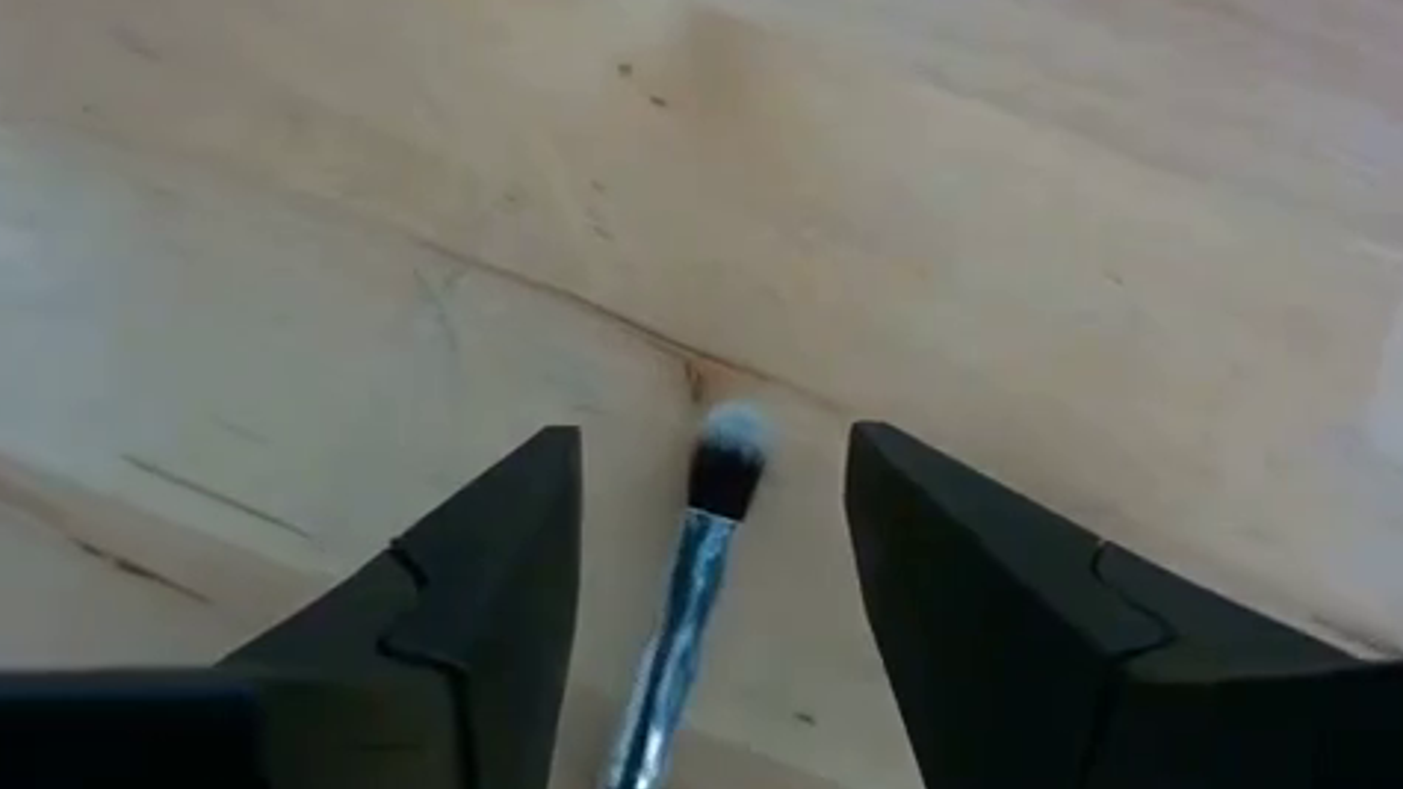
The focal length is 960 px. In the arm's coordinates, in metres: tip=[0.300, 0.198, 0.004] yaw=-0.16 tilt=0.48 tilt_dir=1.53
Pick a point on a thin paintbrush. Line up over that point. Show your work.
Thin paintbrush: pixel (695, 577)
Spot straight below the gripper: (733, 463)
Gap right in the image ≈ -0.005 m
Gap up in the image ≈ -0.014 m
Image right, in the arm's axes = (cos(yaw), sin(yaw)) = (cos(-0.16), sin(-0.16)) = (0.987, -0.159)
Image up, in the arm's axes = (-sin(yaw), cos(yaw)) = (0.159, 0.987)
Move = gap right · image right + gap up · image up = -0.005 · (0.987, -0.159) + (-0.014) · (0.159, 0.987) = (-0.007, -0.013) m
Goal = tip + move = (0.300, 0.198) + (-0.007, -0.013) = (0.293, 0.185) m
Distance to move = √((-0.007)² + (-0.013)²) = 0.015 m
Lined up before moving (within 0.02 m)? 0.015 < 0.02, so yes
